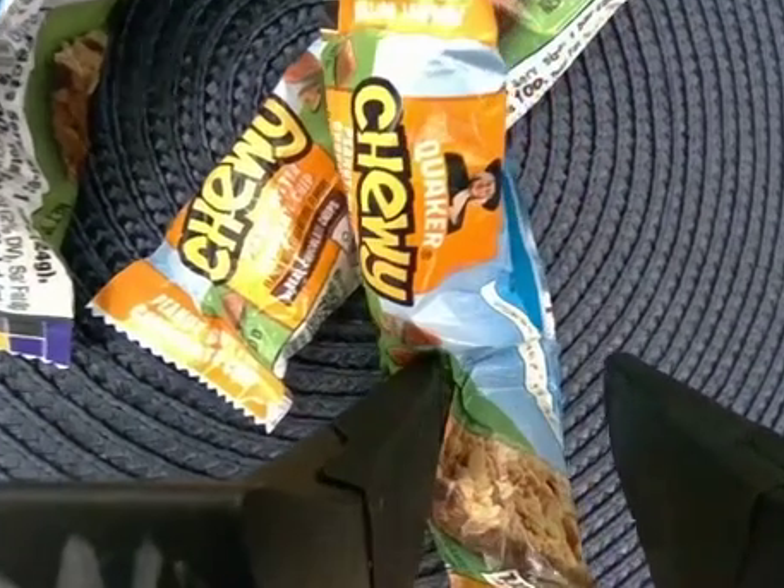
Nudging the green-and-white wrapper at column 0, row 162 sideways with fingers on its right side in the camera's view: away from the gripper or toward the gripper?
Away from the gripper.
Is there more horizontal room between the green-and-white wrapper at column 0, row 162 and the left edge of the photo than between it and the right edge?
No.
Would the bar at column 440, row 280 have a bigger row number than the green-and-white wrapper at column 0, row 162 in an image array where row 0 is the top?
Yes.
